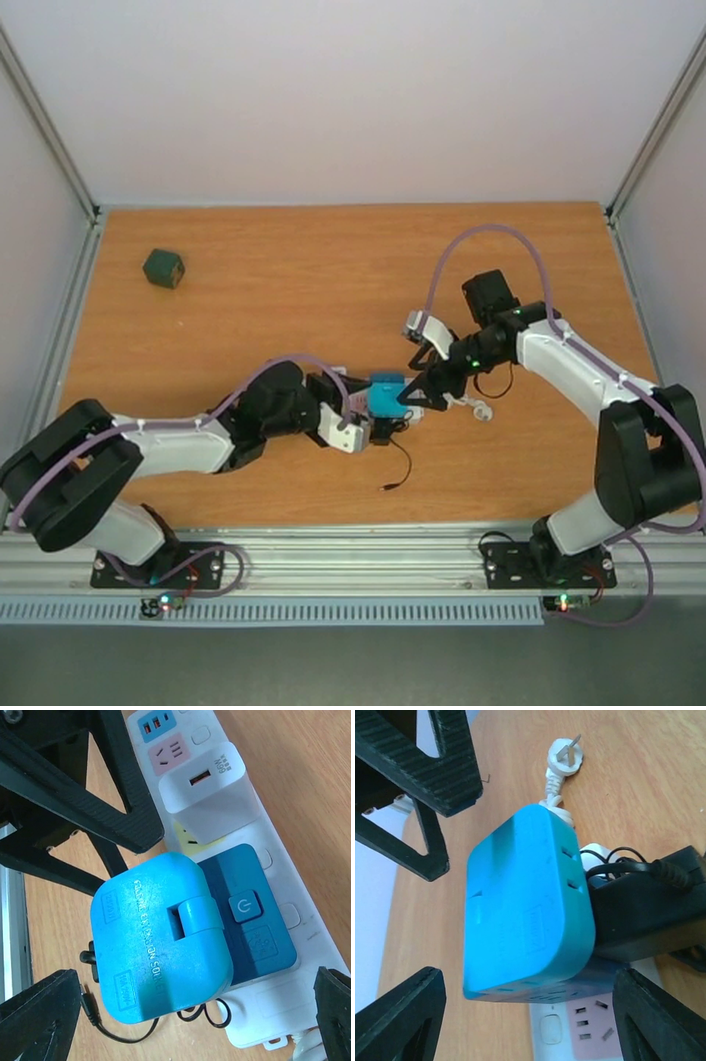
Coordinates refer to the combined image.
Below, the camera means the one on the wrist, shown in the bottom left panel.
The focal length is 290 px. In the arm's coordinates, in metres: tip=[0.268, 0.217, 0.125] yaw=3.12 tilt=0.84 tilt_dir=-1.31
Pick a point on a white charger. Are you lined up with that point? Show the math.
White charger: at (208, 790)
Spot straight below the gripper: (207, 985)
Offset right in the picture ≈ -0.004 m
Offset up in the picture ≈ 0.102 m
Picture right, in the arm's axes = (cos(yaw), sin(yaw)) = (cos(3.12), sin(3.12)) = (-1.000, 0.022)
Picture up, in the arm's axes = (-sin(yaw), cos(yaw)) = (-0.022, -1.000)
Move = offset right × picture right + offset up × picture up = -0.004 × (-1.000, 0.022) + 0.102 × (-0.022, -1.000) = (0.002, -0.102) m
Goal = tip + move = (0.268, 0.217) + (0.002, -0.102) = (0.270, 0.115) m
Distance to move = √(0.002² + (-0.102)²) = 0.102 m
Lined up (within 0.02 m)? 0.102 ≥ 0.02, so no
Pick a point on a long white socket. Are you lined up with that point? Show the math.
Long white socket: at (300, 943)
Spot straight below the gripper: (207, 985)
Offset right in the picture ≈ 0.036 m
Offset up in the picture ≈ 0.024 m
Picture right, in the arm's axes = (cos(yaw), sin(yaw)) = (cos(3.12), sin(3.12)) = (-1.000, 0.022)
Picture up, in the arm's axes = (-sin(yaw), cos(yaw)) = (-0.022, -1.000)
Move = offset right × picture right + offset up × picture up = 0.036 × (-1.000, 0.022) + 0.024 × (-0.022, -1.000) = (-0.037, -0.023) m
Goal = tip + move = (0.268, 0.217) + (-0.037, -0.023) = (0.231, 0.194) m
Distance to move = √((-0.037)² + (-0.023)²) = 0.044 m
Lined up (within 0.02 m)? 0.044 ≥ 0.02, so no
